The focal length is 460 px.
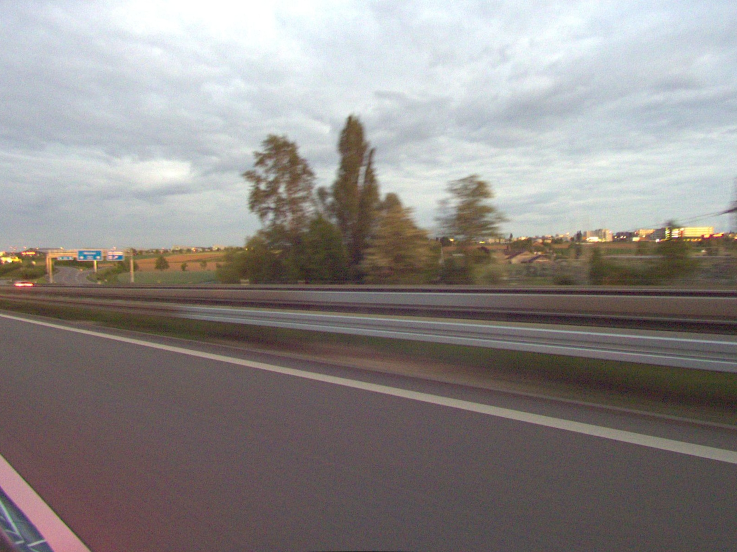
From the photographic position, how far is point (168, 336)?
11839 millimetres

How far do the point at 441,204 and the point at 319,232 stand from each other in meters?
19.4

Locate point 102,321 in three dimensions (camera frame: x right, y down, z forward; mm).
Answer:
(-9412, 1550, 16156)

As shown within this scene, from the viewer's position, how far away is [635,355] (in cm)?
518

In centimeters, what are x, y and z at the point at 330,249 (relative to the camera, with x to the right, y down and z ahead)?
(-588, -412, 7202)

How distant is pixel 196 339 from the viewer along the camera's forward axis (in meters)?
11.1

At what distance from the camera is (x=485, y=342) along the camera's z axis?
20.7 feet

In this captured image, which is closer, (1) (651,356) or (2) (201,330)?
(1) (651,356)

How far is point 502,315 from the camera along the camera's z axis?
31.2 ft

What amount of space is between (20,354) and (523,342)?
9931 millimetres

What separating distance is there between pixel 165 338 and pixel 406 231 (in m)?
47.3

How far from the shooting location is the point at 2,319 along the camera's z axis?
63.3ft

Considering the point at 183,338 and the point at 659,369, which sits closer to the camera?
the point at 659,369

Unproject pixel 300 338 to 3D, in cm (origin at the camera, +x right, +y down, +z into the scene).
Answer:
(-154, 139, 1043)

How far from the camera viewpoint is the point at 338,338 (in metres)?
9.70

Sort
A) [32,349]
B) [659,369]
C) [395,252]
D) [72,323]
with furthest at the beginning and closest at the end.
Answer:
1. [395,252]
2. [72,323]
3. [32,349]
4. [659,369]

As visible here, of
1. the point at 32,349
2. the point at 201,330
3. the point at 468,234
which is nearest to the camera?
the point at 32,349

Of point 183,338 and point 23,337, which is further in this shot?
point 23,337

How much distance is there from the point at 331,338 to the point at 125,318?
9396 millimetres

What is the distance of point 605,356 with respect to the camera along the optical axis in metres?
5.37

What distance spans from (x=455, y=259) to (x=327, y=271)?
20.2 m

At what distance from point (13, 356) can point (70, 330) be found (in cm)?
536

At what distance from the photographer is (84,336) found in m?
12.7
